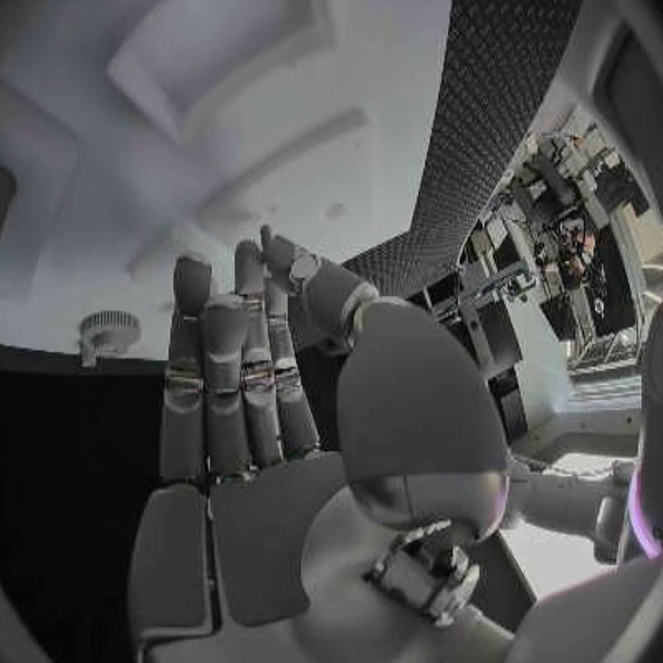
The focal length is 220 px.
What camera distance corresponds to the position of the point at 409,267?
39.0 centimetres

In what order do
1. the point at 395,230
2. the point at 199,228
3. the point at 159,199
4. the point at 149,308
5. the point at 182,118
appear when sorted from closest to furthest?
the point at 182,118, the point at 159,199, the point at 199,228, the point at 149,308, the point at 395,230

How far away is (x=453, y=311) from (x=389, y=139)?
1.261 meters

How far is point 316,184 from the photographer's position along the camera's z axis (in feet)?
0.430

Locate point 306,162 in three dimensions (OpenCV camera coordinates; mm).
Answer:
(-14, -77, 112)

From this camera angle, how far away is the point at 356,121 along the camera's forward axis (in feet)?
0.340

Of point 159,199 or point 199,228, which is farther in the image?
point 199,228

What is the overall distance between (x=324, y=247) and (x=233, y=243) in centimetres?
9.0

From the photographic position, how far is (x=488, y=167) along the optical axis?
188 mm

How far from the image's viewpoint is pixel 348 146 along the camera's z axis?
0.380 feet

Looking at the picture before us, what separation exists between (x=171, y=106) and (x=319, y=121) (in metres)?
0.073

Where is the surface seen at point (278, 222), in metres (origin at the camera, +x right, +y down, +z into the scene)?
(-0.038, -0.063, 0.149)

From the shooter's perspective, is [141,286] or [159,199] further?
[141,286]

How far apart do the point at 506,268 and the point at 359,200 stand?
1.369m

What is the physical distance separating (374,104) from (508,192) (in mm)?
3214

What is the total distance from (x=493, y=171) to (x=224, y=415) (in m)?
0.317

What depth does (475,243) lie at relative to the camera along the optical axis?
48.40 inches

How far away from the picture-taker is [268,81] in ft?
0.229

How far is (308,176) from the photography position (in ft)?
0.399

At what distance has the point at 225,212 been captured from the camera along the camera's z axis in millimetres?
121

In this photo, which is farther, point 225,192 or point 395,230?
point 395,230

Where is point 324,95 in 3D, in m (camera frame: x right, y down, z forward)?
(-0.002, -0.092, 0.084)

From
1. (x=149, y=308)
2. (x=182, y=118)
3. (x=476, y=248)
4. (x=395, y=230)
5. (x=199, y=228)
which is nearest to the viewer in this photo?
(x=182, y=118)
